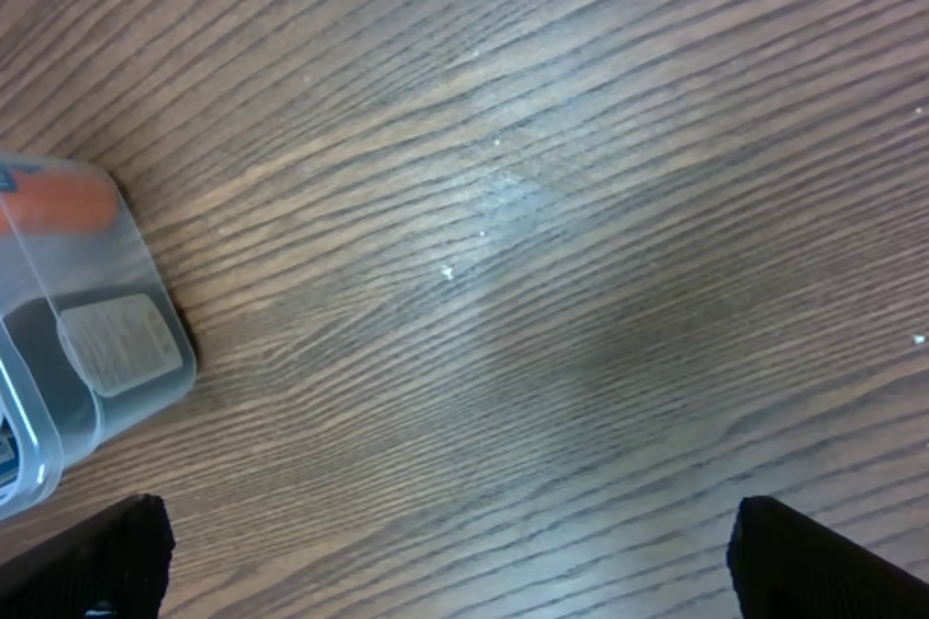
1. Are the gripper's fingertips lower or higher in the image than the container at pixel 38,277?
In the image, the gripper's fingertips appear lower than the container at pixel 38,277.
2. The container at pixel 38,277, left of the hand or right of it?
Hmm, left.
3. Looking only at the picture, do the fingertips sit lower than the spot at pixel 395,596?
No.
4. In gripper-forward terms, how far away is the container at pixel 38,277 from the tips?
About 11.8 centimeters, forward only.
